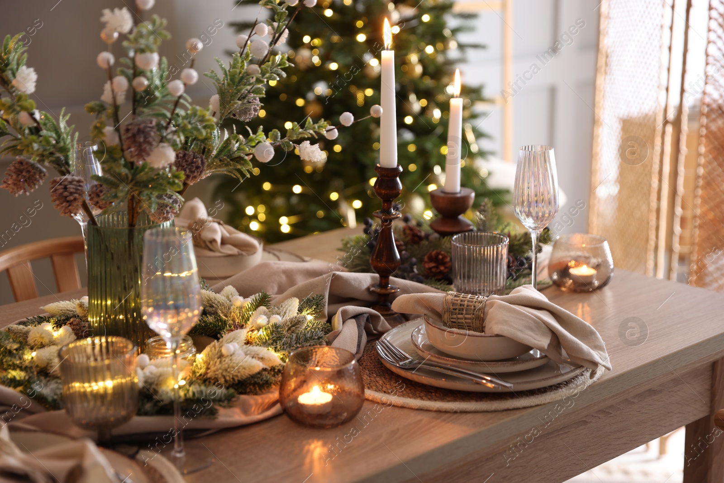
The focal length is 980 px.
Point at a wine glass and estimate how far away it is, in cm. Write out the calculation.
Position in the image: (172, 311)
Edges: (165, 228), (184, 474)
Size in pixels = sqrt((184 - 165)^2 + (474 - 228)^2) = 247 px
Physical size: about 28.0 cm
Depth = focal length * physical size / size in pixels = 980 * 28.0 / 247 = 111.1 cm
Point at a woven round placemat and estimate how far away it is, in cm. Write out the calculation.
Position in the image: (457, 399)
Edges: (365, 384), (596, 380)
Size in pixels = sqrt((596 - 365)^2 + (384 - 380)^2) = 231 px
Physical size: about 30.1 cm
Depth = focal length * physical size / size in pixels = 980 * 30.1 / 231 = 127.7 cm
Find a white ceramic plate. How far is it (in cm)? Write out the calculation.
Position in the image: (463, 384)
Edges: (380, 358), (580, 373)
Size in pixels = sqrt((580 - 380)^2 + (373 - 358)^2) = 201 px
Physical size: about 26.5 cm
Depth = focal length * physical size / size in pixels = 980 * 26.5 / 201 = 129.2 cm
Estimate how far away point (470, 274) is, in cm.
151.7
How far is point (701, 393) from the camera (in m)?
1.516
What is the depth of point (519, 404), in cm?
125.5
